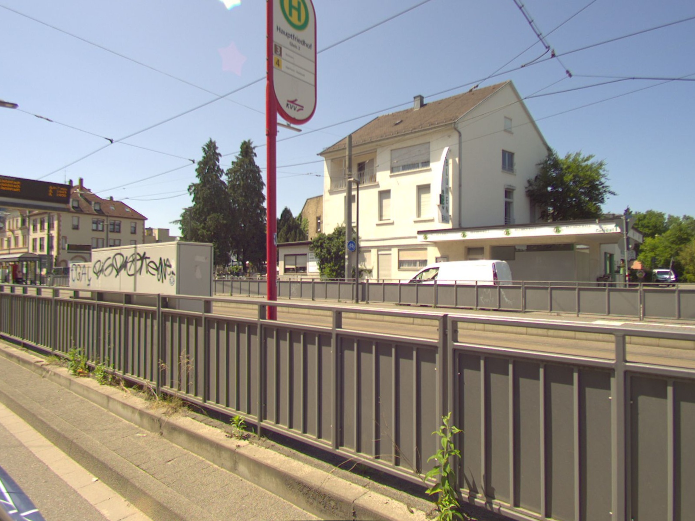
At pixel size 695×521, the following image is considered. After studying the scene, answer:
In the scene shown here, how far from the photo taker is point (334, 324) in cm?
1271

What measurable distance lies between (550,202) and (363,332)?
2322cm

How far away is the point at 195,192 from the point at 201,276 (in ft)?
154

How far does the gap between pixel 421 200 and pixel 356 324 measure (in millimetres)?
16836

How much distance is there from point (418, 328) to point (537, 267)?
1430 centimetres

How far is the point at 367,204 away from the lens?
98.7ft

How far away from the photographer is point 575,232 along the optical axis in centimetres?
1997

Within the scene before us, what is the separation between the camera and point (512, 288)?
13.0 m

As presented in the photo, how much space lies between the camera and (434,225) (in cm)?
2687

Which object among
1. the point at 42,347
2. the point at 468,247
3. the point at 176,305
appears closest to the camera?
the point at 176,305

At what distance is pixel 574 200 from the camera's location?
29108 mm

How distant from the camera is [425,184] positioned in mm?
27307

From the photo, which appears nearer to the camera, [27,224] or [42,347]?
[42,347]

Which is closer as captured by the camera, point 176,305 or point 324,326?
point 176,305

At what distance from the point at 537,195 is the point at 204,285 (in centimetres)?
3037

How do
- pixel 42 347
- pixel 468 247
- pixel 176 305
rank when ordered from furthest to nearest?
pixel 468 247 → pixel 42 347 → pixel 176 305

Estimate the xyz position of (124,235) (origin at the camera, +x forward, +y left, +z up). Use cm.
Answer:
(7888, 4114, 456)

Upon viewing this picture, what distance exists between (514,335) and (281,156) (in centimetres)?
832

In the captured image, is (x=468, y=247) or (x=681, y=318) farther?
(x=468, y=247)

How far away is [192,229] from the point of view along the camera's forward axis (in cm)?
4522

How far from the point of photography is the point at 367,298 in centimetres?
1624

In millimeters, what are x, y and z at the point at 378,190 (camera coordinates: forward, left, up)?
(29583, -2107, 4622)

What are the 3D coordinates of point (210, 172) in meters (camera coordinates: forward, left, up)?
(48.22, 15.44, 9.59)
